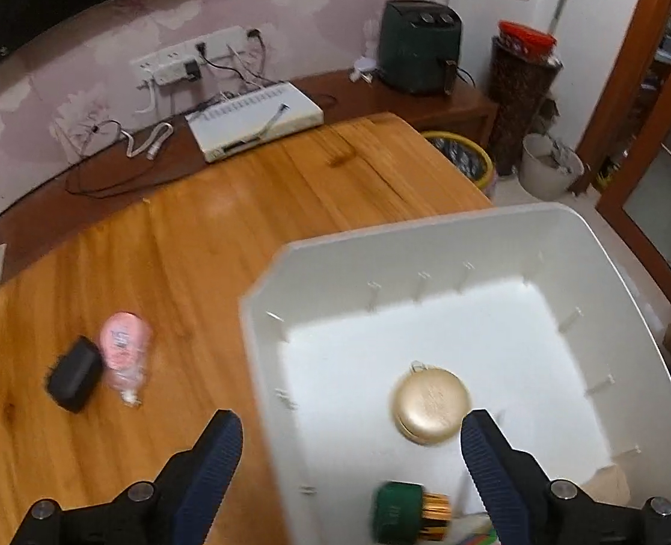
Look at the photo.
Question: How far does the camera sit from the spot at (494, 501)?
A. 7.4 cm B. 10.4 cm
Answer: A.

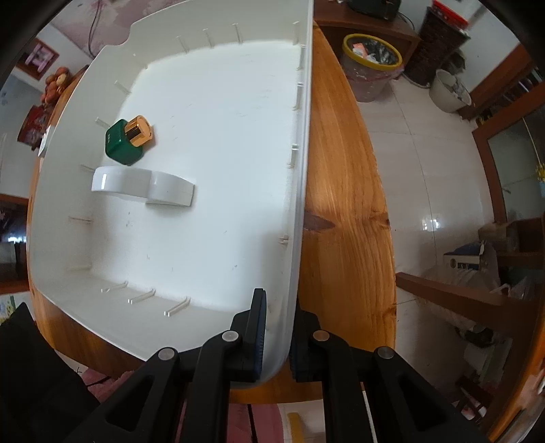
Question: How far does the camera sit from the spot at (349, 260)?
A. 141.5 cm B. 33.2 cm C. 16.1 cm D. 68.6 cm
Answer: C.

